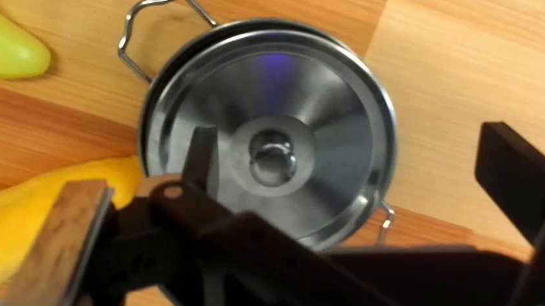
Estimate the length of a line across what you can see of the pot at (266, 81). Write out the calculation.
True size ≈ 13.1 cm
Opposite edges: (118, 51), (393, 174)
Size in the image = sqrt((393 - 118)^2 + (174 - 51)^2) = 301 px
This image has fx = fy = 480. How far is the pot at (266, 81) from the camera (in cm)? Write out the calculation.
Depth = focal length * true size / size in the image = 480 * 13.1 / 301 = 20.9 cm
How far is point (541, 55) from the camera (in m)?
0.22
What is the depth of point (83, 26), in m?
0.21
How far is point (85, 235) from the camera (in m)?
0.10
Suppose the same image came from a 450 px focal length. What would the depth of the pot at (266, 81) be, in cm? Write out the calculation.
Depth = focal length * true size / size in the image = 450 * 13.1 / 301 = 19.6 cm
